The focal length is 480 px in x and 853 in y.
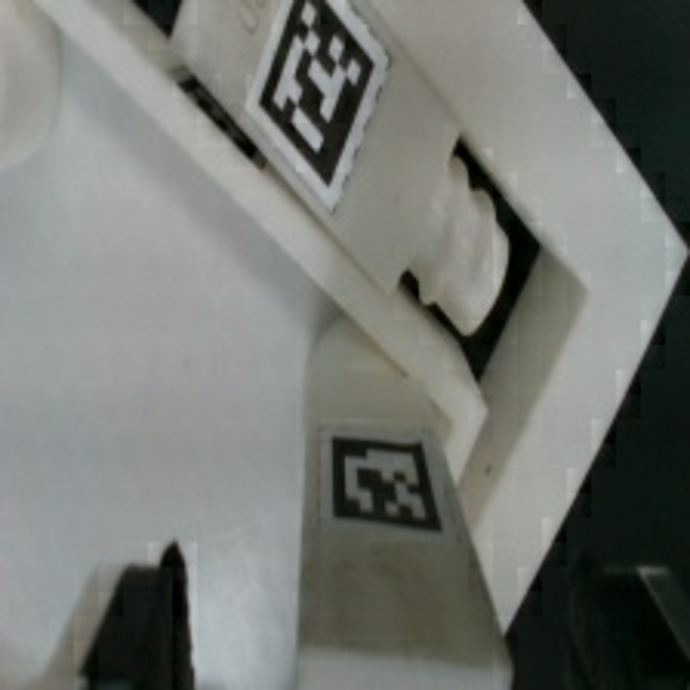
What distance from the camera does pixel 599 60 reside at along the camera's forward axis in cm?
14.0

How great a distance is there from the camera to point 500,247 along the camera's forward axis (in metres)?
0.129

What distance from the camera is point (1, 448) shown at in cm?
14.7

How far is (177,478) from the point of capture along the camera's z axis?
0.152m

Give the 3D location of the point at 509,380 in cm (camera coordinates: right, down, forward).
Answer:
(4.7, 0.7, 14.2)

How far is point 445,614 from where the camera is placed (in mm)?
73

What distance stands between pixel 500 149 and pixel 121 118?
99 millimetres

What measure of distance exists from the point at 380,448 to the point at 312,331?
0.049 m

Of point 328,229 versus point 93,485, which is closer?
point 328,229

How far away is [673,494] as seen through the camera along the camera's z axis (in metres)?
0.167

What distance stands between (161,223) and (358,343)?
5.9 cm

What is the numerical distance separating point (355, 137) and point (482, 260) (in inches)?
1.53

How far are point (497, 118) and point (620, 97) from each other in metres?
0.052

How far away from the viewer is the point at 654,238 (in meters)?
0.125

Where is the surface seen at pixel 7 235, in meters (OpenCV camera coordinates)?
(-0.096, -0.016, 0.136)

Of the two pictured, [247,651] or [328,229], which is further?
[247,651]

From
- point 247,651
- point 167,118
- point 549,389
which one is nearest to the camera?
point 167,118

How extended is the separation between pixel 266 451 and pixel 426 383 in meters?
0.054

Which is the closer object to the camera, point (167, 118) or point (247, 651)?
point (167, 118)

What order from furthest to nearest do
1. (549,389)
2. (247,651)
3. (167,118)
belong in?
(247,651)
(549,389)
(167,118)

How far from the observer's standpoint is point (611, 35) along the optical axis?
13.9cm

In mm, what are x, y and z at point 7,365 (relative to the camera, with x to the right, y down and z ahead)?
(-100, 4, 143)

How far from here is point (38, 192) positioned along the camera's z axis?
135mm
